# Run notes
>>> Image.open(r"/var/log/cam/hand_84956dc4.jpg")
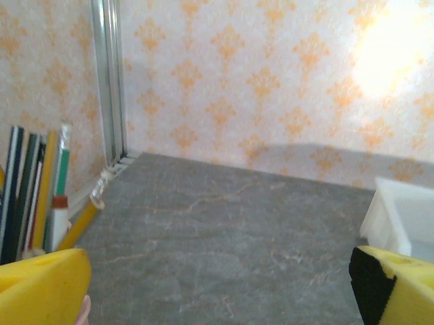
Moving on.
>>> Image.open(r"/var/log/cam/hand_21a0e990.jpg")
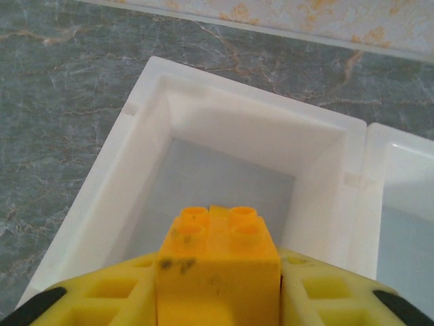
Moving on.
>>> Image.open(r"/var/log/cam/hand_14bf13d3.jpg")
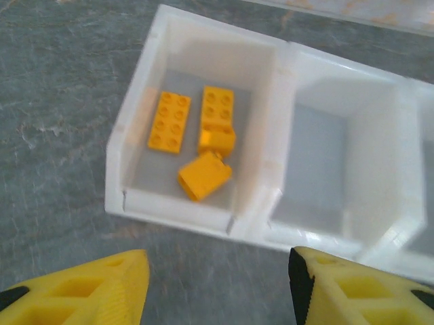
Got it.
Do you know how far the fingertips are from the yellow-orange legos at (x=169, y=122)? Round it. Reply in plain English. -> The gap between the jaw tips and the yellow-orange legos at (x=169, y=122) is about 0.20 meters.
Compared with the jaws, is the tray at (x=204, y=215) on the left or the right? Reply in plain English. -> The tray at (x=204, y=215) is positioned to the gripper's left.
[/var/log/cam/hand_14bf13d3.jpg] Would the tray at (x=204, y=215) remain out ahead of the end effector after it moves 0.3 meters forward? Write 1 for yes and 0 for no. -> 0
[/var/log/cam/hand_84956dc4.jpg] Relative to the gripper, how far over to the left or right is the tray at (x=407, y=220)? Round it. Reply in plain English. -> Seen from the wrist camera, the tray at (x=407, y=220) is offset from the fingertips by 0.26 meters to the right.
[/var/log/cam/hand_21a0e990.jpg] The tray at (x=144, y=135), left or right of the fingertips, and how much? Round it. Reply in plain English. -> Measured sideways from the fingers, the position of the tray at (x=144, y=135) is 0.04 meters to the left.
